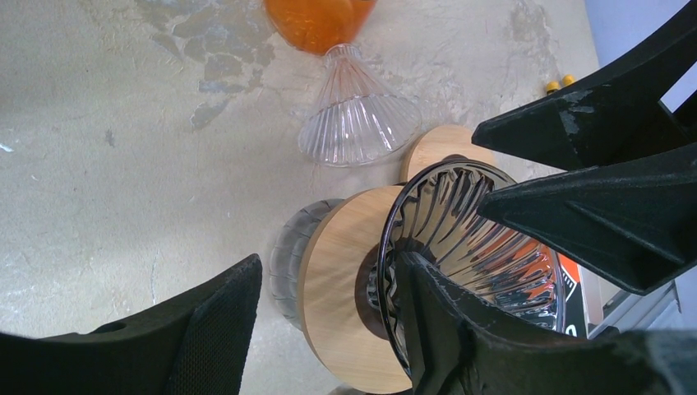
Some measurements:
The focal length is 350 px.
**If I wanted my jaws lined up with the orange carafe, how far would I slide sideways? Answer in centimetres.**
1.9cm left, more or less.

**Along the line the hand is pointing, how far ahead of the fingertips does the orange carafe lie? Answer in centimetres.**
The orange carafe: 20.4cm.

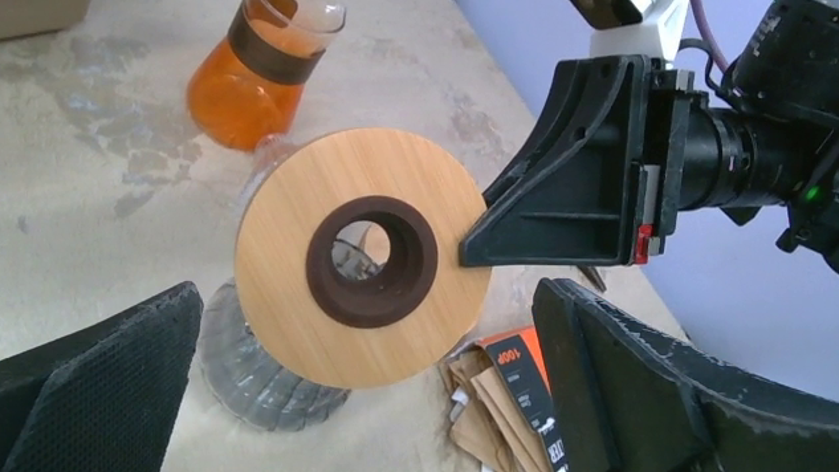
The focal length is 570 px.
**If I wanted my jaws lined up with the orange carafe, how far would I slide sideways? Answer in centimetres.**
10.6cm left, more or less.

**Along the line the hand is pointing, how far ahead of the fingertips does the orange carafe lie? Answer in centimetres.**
The orange carafe: 26.6cm.

